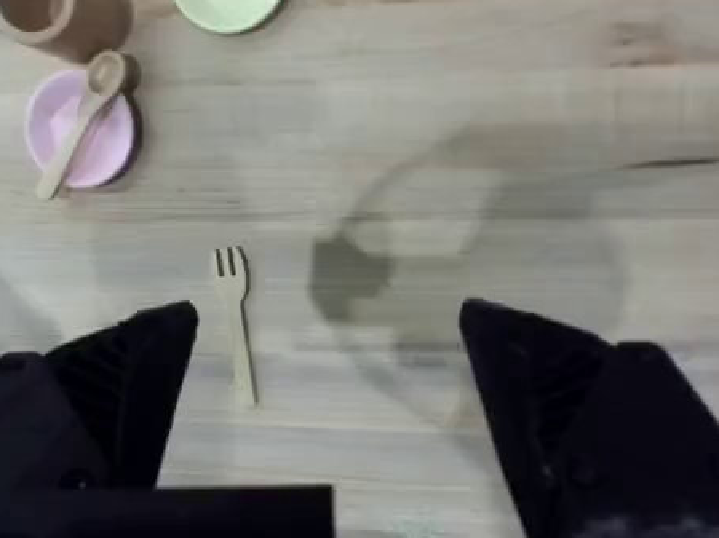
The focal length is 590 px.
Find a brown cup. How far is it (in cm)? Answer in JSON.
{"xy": [69, 24], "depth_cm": 34.3}
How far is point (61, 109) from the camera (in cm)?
40.4
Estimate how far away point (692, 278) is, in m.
0.359
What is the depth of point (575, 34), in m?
0.352
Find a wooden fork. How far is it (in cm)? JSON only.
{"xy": [229, 265], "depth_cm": 40.3}
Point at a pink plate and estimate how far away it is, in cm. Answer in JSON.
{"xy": [51, 112], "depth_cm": 40.4}
